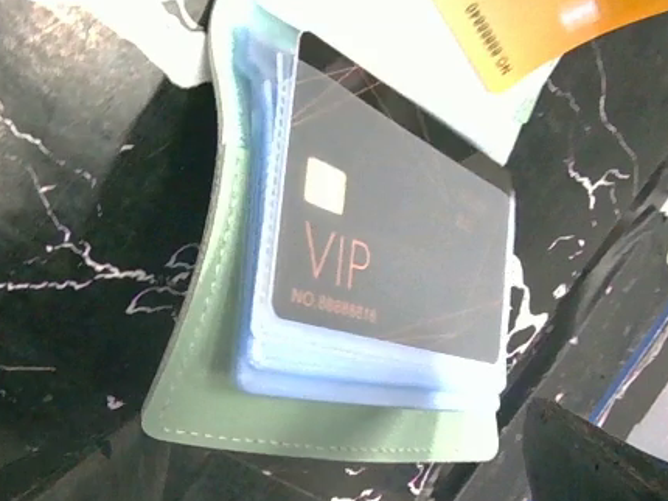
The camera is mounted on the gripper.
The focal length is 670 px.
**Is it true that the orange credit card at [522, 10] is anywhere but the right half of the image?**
No

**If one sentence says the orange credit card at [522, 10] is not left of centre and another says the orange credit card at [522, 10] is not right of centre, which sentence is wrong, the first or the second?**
The second

